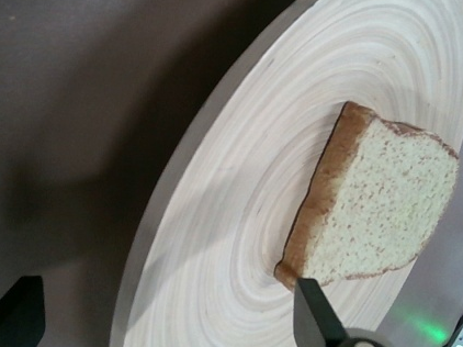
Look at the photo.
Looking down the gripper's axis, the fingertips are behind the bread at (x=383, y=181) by 4 inches.
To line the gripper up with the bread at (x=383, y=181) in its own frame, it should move 5 inches to the right and 1 inch up.
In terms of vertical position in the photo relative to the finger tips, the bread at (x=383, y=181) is further up.
